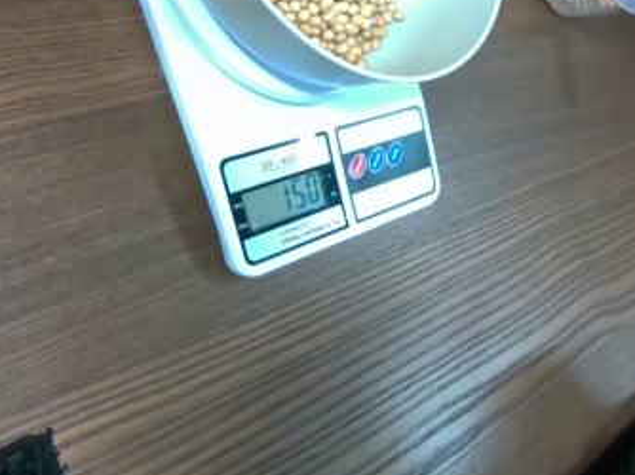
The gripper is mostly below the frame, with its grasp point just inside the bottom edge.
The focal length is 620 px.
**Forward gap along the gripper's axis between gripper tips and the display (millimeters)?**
233 millimeters

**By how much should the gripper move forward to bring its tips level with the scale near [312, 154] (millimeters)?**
251 millimeters

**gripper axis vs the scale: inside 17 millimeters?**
no

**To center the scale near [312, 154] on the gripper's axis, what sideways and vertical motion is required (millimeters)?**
27 millimeters left, 26 millimeters down

